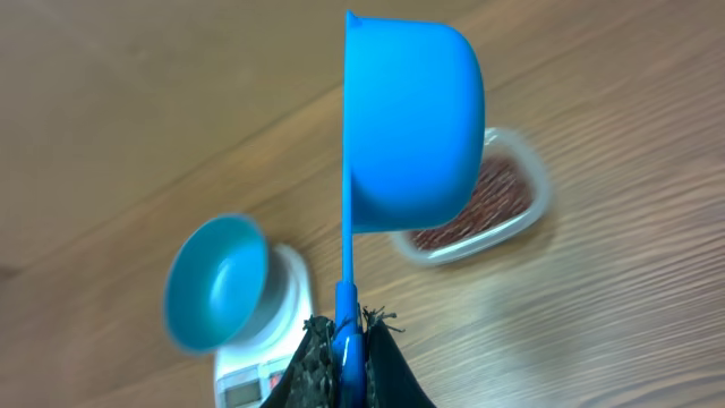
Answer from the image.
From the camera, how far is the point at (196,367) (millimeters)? About 529 mm
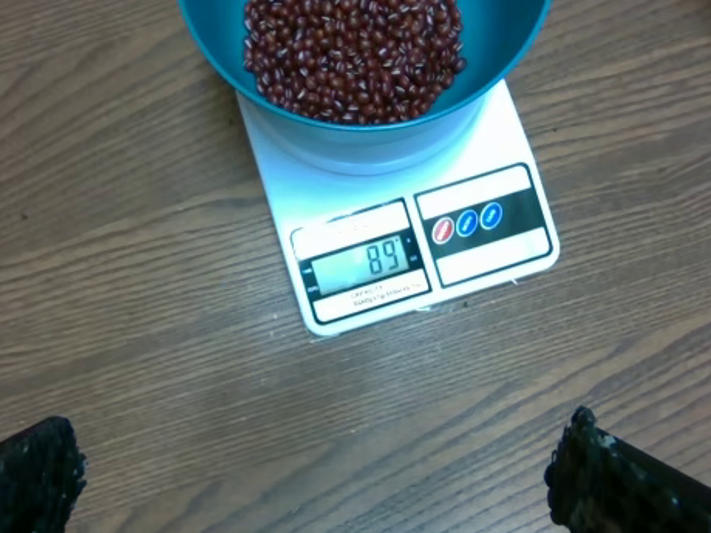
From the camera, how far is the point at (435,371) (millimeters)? About 294 mm
